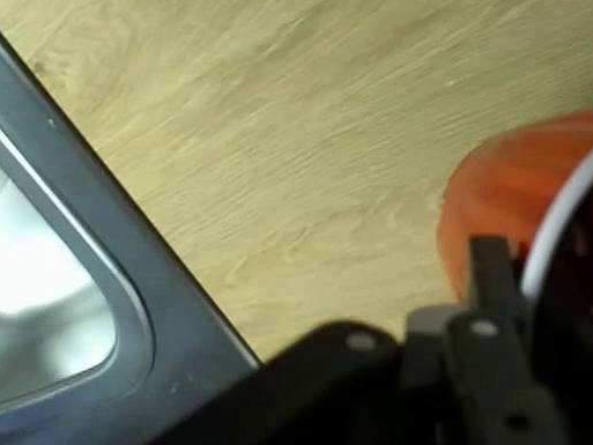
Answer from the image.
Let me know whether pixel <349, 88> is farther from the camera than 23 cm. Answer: Yes.
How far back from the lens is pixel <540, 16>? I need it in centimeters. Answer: About 38.5 cm.
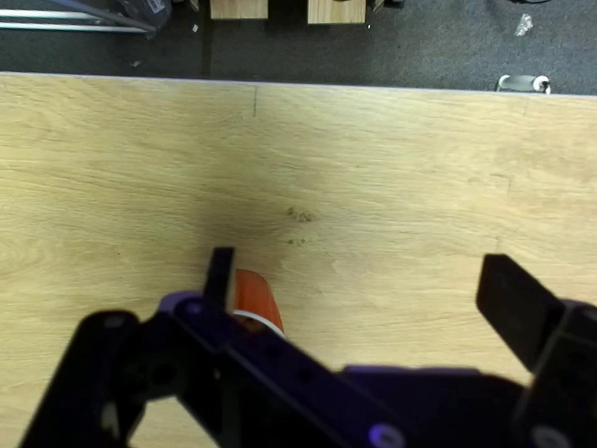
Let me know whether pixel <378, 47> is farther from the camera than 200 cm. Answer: No.
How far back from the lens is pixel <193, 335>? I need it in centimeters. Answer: About 10.5 cm.
